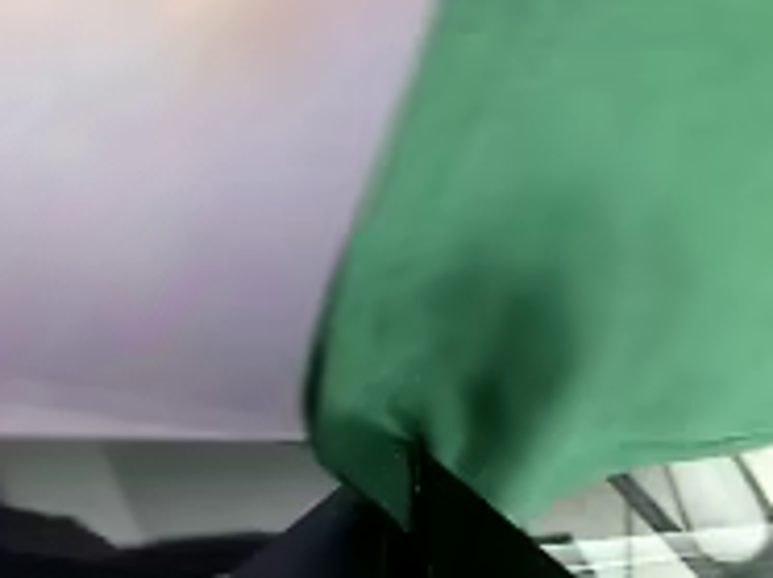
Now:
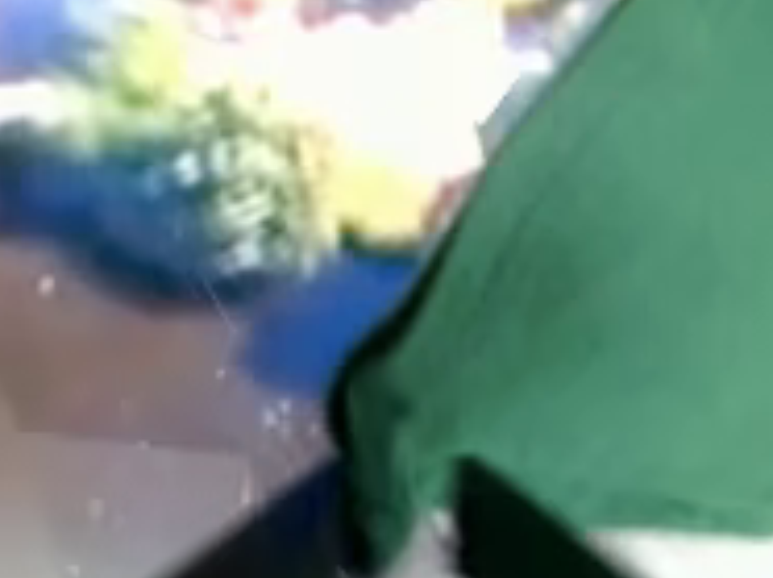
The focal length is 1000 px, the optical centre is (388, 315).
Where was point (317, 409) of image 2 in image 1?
moved
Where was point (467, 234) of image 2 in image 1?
moved
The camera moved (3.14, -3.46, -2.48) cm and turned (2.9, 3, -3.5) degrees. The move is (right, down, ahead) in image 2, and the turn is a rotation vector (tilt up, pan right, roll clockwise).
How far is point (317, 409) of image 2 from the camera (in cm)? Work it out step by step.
Same point in image 1: it moved, so can't triangulate
Depth ≈ 19.2 cm
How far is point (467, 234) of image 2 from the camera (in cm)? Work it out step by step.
Same point in image 1: it moved, so can't triangulate
Depth ≈ 18.3 cm
